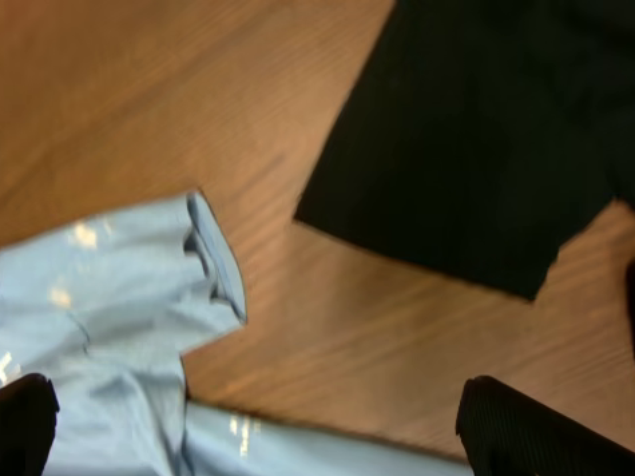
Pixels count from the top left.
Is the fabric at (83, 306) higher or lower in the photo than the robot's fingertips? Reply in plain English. The fabric at (83, 306) is higher in the photo.
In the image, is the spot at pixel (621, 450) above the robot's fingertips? No.
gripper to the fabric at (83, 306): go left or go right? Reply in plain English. left
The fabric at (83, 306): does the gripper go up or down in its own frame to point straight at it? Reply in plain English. Shift down.
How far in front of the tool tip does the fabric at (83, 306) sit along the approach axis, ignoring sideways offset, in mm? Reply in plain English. Approx. 204 millimeters.
